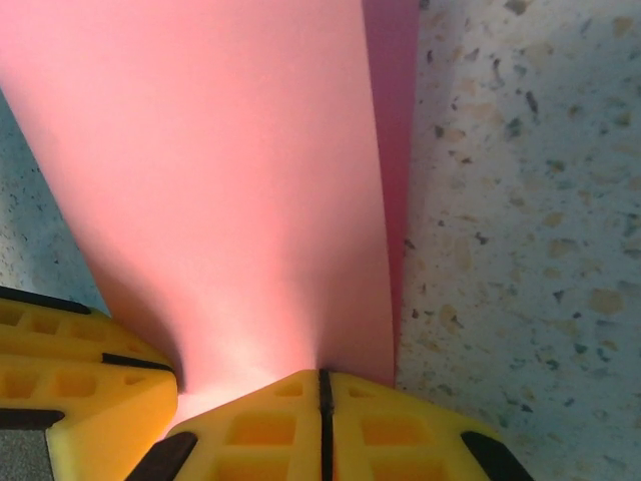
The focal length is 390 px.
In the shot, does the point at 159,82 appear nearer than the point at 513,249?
No

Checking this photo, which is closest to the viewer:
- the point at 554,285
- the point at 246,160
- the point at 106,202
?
the point at 554,285

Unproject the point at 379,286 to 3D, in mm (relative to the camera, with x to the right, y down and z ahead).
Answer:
(11, 8, 78)

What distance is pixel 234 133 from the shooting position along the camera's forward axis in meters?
0.083

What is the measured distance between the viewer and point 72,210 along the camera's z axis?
0.125 m

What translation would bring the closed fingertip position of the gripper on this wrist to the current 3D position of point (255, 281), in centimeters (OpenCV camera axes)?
(-1.7, -2.6, 0.1)

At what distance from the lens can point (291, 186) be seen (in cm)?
8.1

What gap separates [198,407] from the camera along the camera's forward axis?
0.125 m

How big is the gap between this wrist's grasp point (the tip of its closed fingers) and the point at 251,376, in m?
0.025

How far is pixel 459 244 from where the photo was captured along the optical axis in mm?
68

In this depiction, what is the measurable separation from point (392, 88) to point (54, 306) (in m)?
0.124

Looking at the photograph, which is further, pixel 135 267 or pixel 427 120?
pixel 135 267

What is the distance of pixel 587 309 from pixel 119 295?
12.7 cm

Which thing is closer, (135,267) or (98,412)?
(98,412)

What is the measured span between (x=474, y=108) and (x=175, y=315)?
0.315 ft

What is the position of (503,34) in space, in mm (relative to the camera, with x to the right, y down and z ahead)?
(26, -31, 57)

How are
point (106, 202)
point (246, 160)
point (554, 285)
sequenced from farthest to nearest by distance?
point (106, 202) > point (246, 160) > point (554, 285)

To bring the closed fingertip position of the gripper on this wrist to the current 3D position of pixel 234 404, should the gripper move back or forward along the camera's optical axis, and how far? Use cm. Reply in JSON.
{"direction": "back", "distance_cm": 2.0}

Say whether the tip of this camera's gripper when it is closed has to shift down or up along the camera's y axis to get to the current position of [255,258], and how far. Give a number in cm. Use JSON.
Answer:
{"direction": "up", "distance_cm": 3.1}

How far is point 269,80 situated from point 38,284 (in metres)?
0.144

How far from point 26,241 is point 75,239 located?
0.132 ft

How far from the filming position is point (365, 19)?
0.206 feet

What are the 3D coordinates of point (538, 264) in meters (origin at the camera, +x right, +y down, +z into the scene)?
(0.035, 0.003, 0.063)

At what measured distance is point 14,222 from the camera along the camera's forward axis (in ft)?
0.509

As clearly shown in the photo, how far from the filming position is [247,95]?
0.078 m

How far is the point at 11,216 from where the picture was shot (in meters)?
0.155

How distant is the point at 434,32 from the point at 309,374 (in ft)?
0.229
